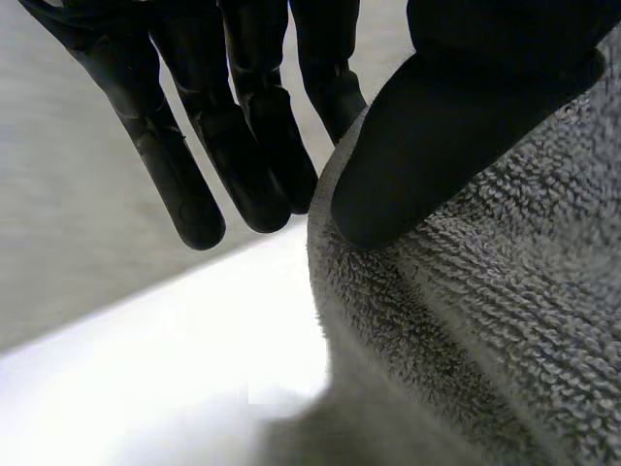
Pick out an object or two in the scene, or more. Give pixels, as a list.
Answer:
- towel (485, 319)

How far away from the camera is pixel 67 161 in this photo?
483mm

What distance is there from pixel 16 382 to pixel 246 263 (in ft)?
0.930

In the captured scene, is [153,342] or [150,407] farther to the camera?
[153,342]

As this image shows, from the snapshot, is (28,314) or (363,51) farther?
(363,51)

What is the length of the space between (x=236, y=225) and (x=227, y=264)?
0.298ft

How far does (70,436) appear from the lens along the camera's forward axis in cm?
26.1

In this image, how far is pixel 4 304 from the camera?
1.485ft

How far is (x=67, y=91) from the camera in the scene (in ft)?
1.569

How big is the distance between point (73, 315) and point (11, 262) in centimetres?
9.6

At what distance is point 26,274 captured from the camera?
0.464 m

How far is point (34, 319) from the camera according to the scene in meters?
0.471

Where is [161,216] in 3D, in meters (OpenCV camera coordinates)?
(-0.220, -0.030, 0.559)

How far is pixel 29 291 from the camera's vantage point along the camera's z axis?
46.7cm

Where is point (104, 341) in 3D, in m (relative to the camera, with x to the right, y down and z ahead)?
(-0.223, 0.113, 0.407)

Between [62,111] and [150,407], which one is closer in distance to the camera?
[150,407]

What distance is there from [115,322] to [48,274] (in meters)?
0.116

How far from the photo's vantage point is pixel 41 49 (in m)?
0.459
